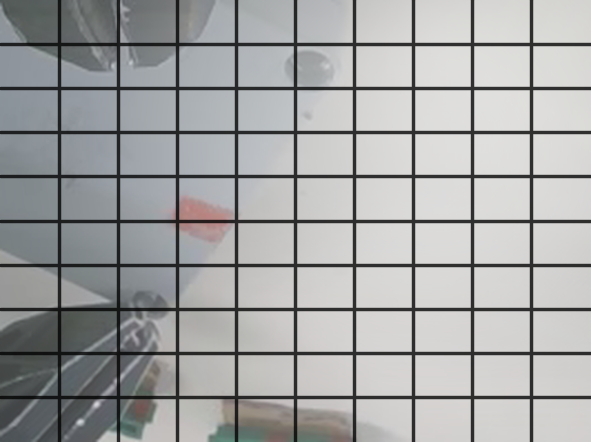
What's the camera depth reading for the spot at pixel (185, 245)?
Around 15.8 cm.

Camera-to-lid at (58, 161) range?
Close to 15.0 cm.

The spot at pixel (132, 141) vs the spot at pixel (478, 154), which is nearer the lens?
The spot at pixel (132, 141).

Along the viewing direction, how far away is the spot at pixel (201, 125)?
Looks like 14.4 cm.

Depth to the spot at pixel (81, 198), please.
Estimated at 15.4 cm.

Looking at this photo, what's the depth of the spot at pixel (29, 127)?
14.4 cm.

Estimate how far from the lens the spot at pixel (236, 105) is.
14.0 cm or so.

